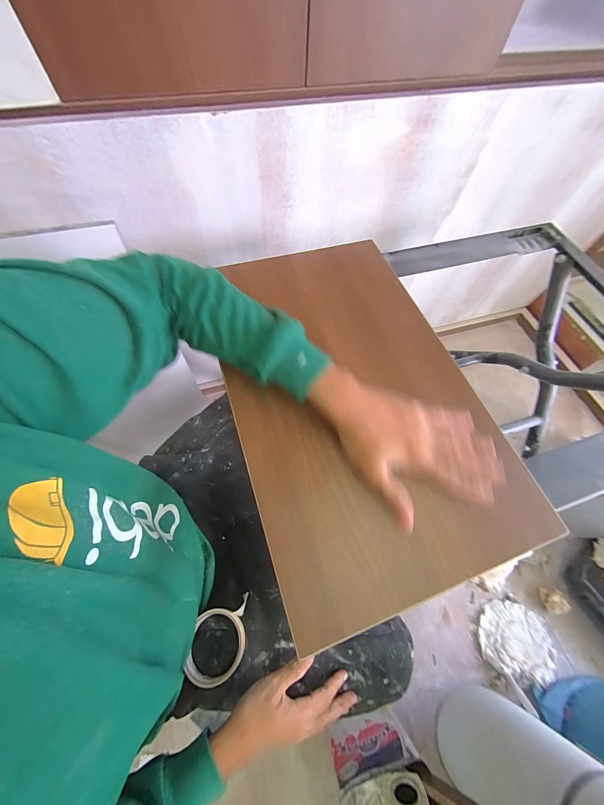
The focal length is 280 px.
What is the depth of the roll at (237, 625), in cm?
42.2
